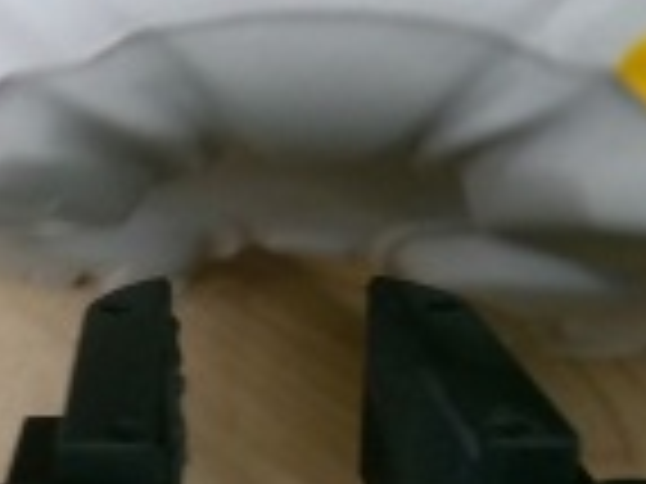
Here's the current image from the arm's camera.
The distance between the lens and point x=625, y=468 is 14.1 centimeters.
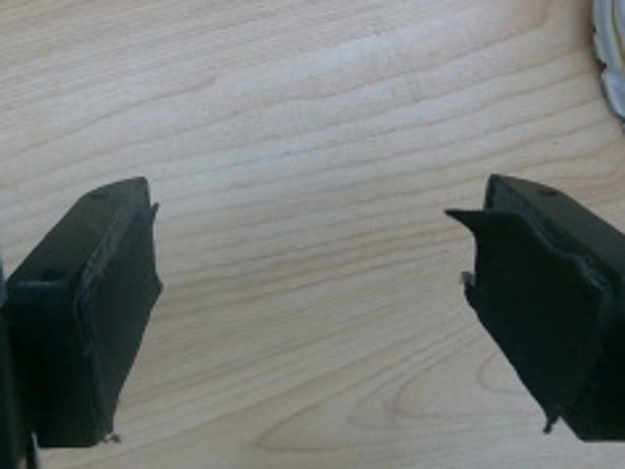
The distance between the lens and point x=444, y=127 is 21.2 centimeters.
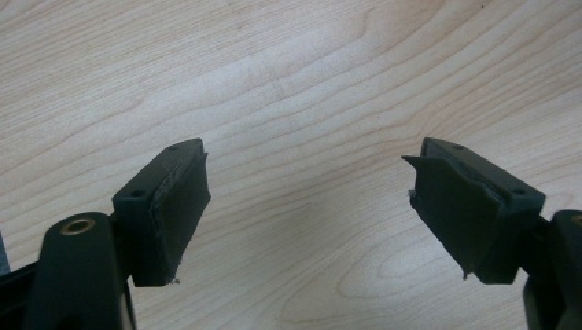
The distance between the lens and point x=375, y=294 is 14.3 centimeters.
